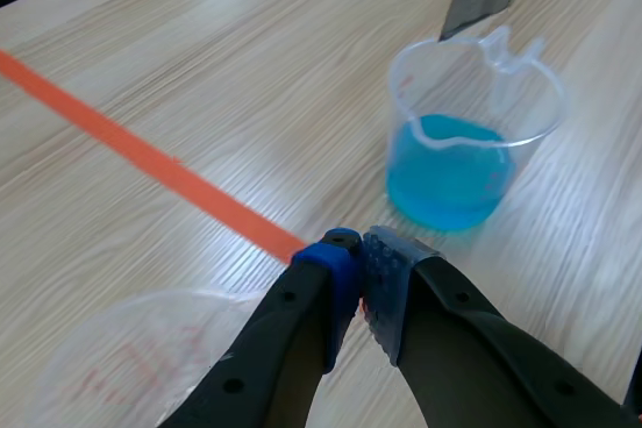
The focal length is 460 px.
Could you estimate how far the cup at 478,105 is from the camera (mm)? Around 296 millimetres.
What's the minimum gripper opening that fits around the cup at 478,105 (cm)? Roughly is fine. Around 8 centimetres.
